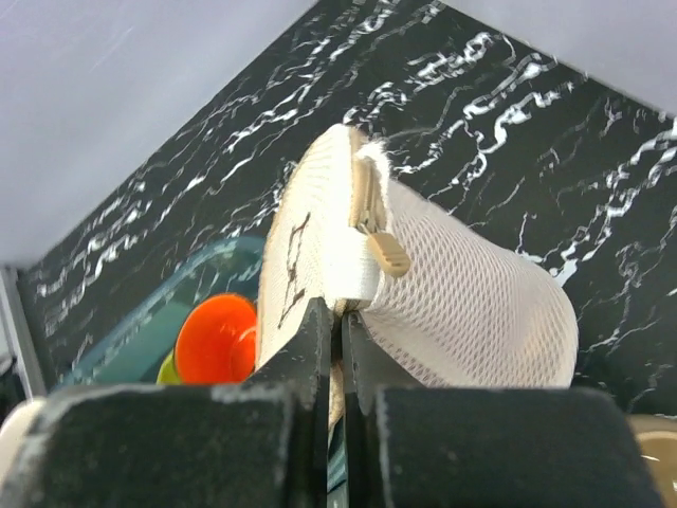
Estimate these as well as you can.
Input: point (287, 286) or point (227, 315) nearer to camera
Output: Should be point (287, 286).
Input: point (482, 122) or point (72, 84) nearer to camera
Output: Should be point (482, 122).
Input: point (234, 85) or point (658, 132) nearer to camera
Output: Should be point (658, 132).
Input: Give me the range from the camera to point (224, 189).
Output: About 21.7 inches from the camera.
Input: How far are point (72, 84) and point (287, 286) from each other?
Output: Roughly 21.7 inches.
